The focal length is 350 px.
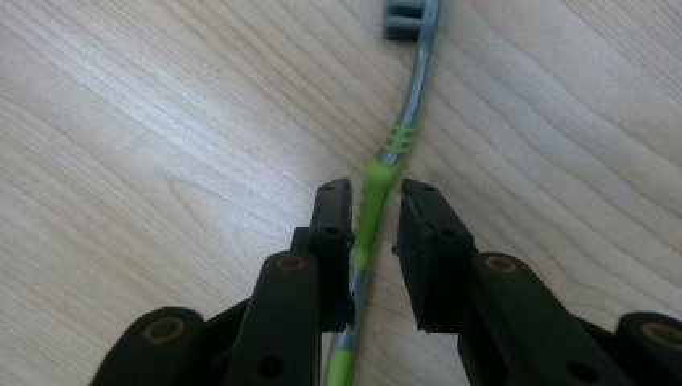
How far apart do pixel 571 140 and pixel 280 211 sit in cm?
10.7

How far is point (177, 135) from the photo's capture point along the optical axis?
12.6 cm

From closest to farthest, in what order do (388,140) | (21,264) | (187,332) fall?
1. (187,332)
2. (388,140)
3. (21,264)

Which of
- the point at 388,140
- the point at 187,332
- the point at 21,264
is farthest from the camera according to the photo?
the point at 21,264

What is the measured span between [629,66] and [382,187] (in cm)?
9.7

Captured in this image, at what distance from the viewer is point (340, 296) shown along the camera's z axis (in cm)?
7.7

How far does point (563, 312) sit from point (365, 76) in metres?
0.091

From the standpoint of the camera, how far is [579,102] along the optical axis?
12.0cm

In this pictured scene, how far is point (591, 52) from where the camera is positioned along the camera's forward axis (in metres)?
0.117

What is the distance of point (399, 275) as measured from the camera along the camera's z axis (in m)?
0.133

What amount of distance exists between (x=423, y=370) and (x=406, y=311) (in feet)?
0.089

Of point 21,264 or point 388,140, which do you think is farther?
point 21,264

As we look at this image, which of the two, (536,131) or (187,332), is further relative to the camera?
(536,131)

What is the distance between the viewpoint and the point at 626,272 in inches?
5.14

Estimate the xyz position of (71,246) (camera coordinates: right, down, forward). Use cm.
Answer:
(-10.4, 2.1, 13.4)

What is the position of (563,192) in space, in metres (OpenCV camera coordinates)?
(0.081, 0.000, 0.126)

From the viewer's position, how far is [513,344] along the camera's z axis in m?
0.052

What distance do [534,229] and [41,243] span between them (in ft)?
0.617

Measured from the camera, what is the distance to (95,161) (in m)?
0.128

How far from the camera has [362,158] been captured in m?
0.125

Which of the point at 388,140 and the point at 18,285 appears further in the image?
the point at 18,285

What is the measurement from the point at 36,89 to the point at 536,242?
190 mm

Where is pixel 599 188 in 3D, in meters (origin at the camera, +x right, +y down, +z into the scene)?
(0.093, -0.001, 0.125)
